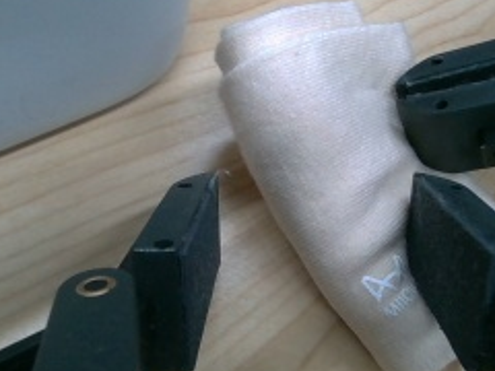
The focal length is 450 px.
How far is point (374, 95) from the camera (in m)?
0.108
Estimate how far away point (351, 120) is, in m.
0.104
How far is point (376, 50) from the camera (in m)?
0.108
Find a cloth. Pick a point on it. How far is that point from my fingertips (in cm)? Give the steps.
Where the fingertips would meet: at (310, 213), depth ≈ 11.4 cm
Cloth: at (310, 122), depth ≈ 9.8 cm
Forward = object depth - fingertip depth = 9.8 - 11.4 = -1.6 cm
Right of the fingertips ≈ -0.1 cm
Down from the fingertips ≈ -2.1 cm
Straight-line distance = √(forward² + right² + down²) = √((-1.6)² + (-0.1)² + (-2.1)²) = 2.6 cm
